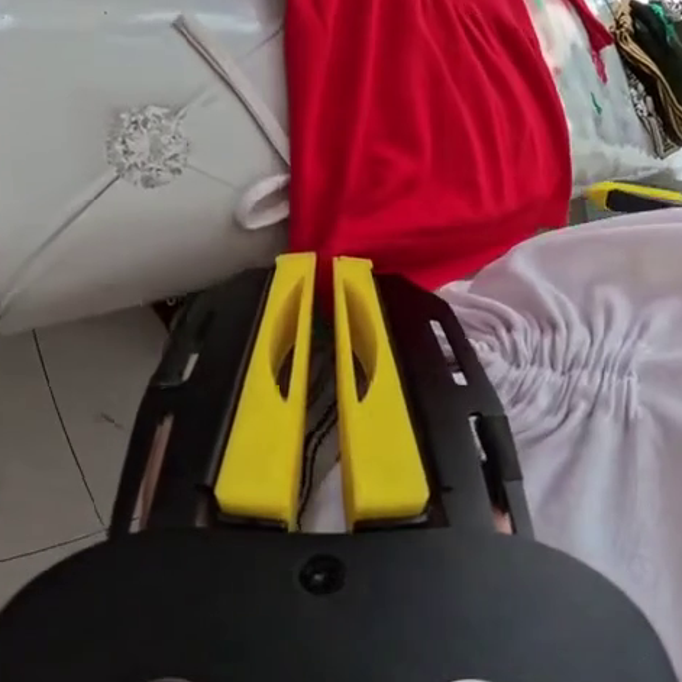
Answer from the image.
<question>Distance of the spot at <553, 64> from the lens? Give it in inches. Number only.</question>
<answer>14.7</answer>
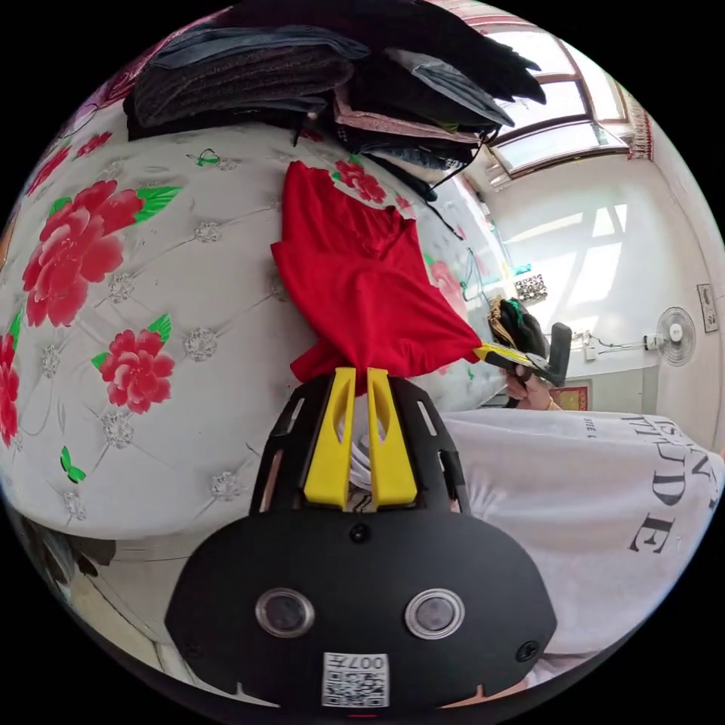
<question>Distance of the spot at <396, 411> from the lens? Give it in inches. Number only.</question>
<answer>3.6</answer>
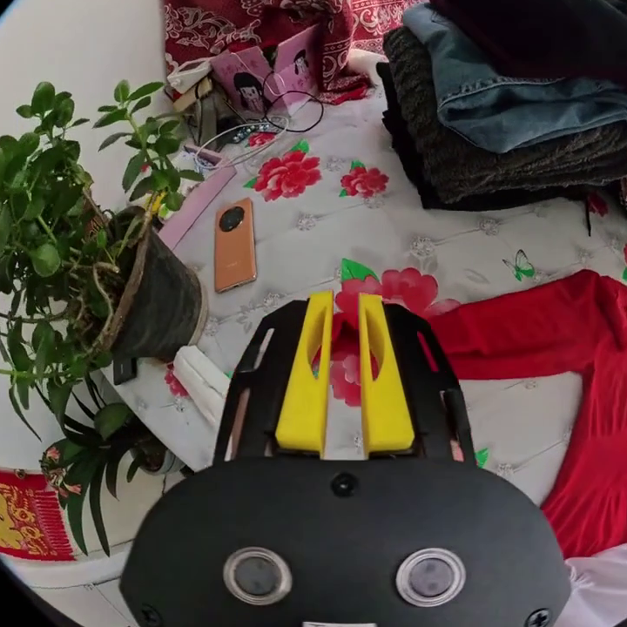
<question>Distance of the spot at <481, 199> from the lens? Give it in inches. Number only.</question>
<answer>10.3</answer>
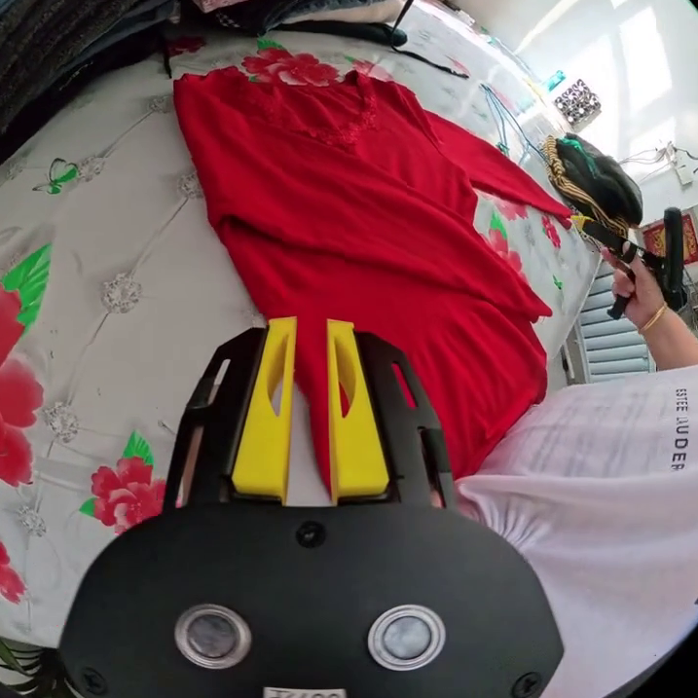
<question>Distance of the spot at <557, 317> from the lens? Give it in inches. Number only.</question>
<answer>16.9</answer>
